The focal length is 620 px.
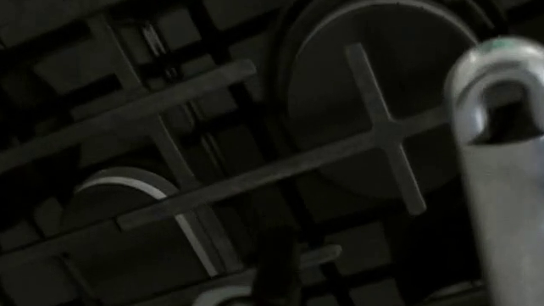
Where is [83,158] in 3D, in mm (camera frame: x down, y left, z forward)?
(3, 106, 372)

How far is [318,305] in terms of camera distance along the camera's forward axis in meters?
0.371

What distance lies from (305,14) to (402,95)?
0.209 feet

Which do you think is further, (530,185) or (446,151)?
(446,151)

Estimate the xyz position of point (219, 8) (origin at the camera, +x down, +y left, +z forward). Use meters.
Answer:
(-0.074, 0.026, 0.327)

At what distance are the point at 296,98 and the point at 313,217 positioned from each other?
74 millimetres

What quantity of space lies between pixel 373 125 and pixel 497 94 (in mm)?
118

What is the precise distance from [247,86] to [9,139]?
0.441 ft

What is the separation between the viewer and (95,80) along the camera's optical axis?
33.9 cm

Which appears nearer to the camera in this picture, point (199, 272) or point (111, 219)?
point (111, 219)

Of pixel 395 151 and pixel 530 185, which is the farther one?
pixel 395 151

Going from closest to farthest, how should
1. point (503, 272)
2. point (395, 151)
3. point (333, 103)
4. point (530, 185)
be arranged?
point (530, 185)
point (503, 272)
point (395, 151)
point (333, 103)

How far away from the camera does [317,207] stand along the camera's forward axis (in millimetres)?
350

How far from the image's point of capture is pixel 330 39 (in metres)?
0.301

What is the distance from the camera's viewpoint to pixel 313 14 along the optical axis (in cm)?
31.4

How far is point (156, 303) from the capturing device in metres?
0.339

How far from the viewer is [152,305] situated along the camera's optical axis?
340 mm

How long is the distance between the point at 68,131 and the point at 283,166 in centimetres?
10.2

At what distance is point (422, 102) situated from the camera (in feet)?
0.993

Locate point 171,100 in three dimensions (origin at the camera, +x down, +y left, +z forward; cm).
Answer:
(-2.3, 4.4, 28.8)

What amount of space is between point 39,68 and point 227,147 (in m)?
0.104

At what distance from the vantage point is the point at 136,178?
36.1cm

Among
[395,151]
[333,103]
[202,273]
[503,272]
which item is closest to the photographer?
[503,272]
